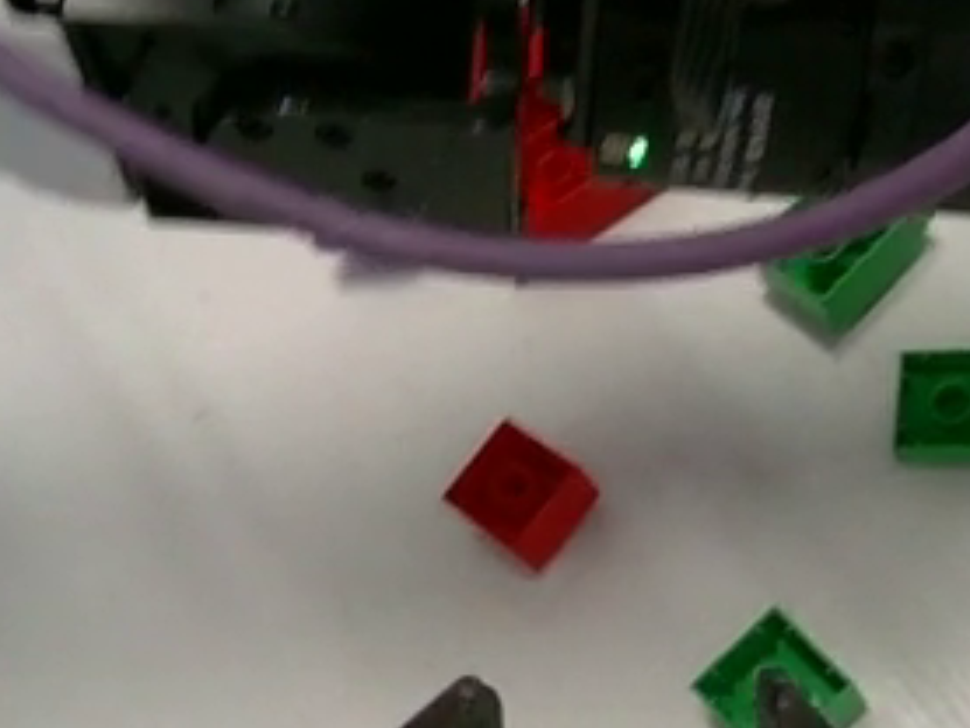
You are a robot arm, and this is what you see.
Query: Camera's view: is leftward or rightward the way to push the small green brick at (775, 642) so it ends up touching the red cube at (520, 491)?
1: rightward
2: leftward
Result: 2
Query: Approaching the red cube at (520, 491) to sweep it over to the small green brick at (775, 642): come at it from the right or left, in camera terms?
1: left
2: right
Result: 1
